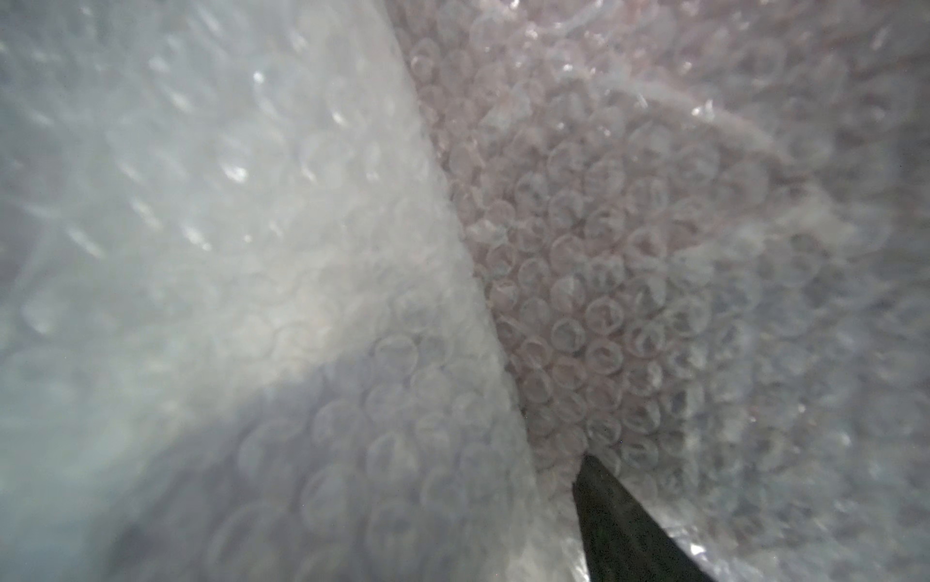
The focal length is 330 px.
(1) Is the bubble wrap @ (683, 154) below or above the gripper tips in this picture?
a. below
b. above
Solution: b. above
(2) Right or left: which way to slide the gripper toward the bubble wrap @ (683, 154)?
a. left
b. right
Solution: b. right
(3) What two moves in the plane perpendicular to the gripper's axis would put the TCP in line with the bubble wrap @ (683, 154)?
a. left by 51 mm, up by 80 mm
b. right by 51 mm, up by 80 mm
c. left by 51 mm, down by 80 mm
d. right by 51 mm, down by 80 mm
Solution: b. right by 51 mm, up by 80 mm
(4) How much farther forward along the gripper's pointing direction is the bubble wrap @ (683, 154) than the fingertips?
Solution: 17 mm.
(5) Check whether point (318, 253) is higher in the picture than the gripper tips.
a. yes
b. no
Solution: a. yes
